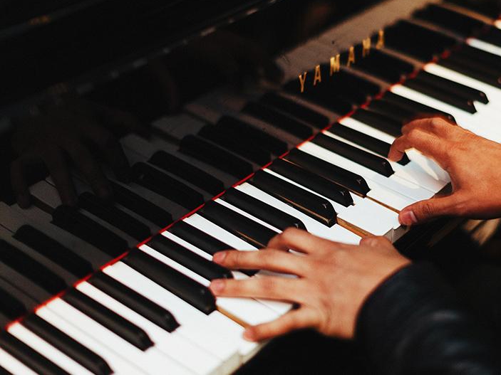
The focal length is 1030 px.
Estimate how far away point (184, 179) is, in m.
0.922
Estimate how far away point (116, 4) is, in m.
0.857
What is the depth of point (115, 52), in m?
0.825
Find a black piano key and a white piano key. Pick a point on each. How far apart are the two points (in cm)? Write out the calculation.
Black piano key: pixel (173, 281), depth ≈ 85.3 cm
White piano key: pixel (187, 316), depth ≈ 83.4 cm
Gap across the image ≈ 3.0 cm
Depth gap = 85.3 - 83.4 = 1.9 cm
Distance = sqrt(gap across the image^2 + depth gap^2) = sqrt(3.0^2 + 1.9^2) = 3.6 cm
